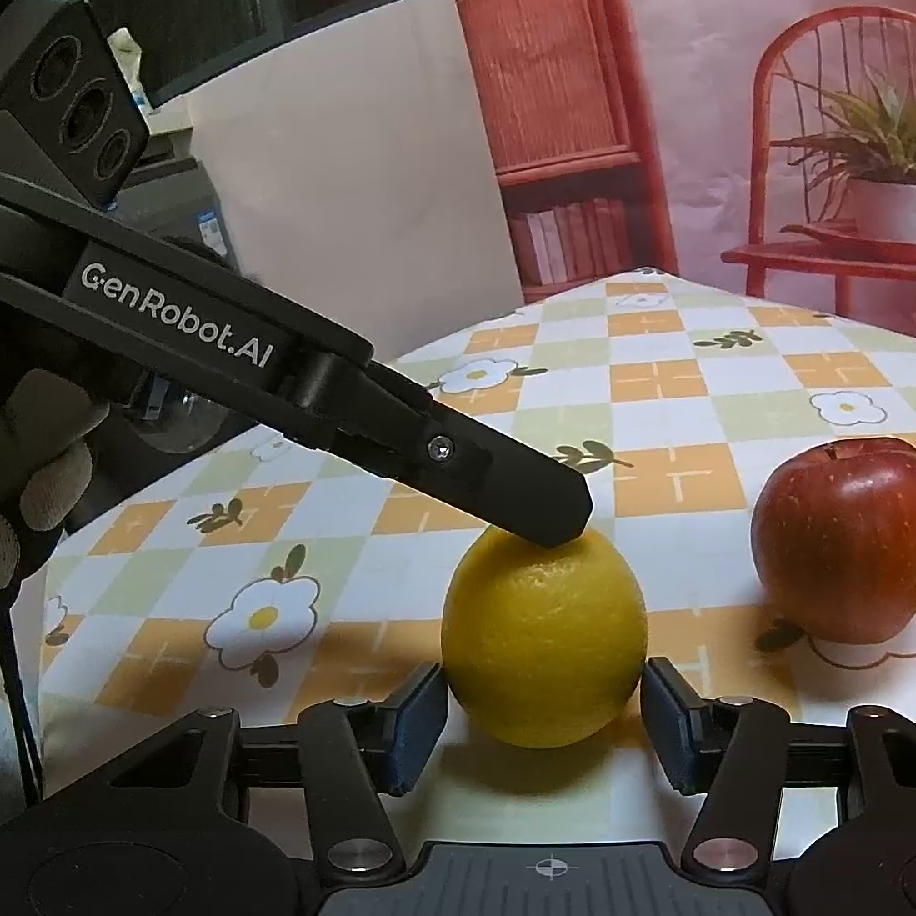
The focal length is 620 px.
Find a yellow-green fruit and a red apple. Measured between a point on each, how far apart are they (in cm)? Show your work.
Yellow-green fruit: at (542, 630), depth ≈ 12.2 cm
Red apple: at (853, 521), depth ≈ 14.7 cm
Gap in the image plane ≈ 8.3 cm
Depth gap = 14.7 - 12.2 = 2.5 cm
Straight-line distance = √(gap in the image plane² + depth gap²) = √(8.3² + 2.5²) = 8.7 cm
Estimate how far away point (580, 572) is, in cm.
12.6
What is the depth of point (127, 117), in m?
0.122
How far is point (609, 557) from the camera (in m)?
0.132
